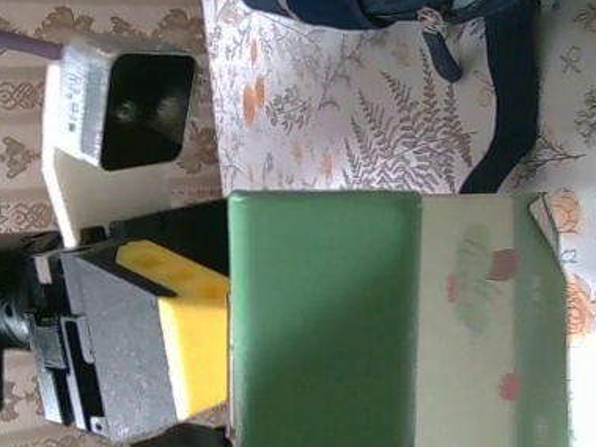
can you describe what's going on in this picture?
a gripper at the left is right up against a green, boxy or book-like object with a pale side decorated with red and green shapes. behind it is a light surface with a fern and leaf pattern, and a dark blue item with a strap is at the top. some patterned beige material shows along the left edge.

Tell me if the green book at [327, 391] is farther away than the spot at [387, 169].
no

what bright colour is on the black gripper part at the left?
yellow

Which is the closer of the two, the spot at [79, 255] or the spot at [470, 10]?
spot at [79, 255]

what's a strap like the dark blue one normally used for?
it's normally used for carrying or fastening something.

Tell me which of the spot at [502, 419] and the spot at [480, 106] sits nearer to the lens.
spot at [502, 419]

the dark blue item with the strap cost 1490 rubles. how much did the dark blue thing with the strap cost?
it cost 1490 rubles.

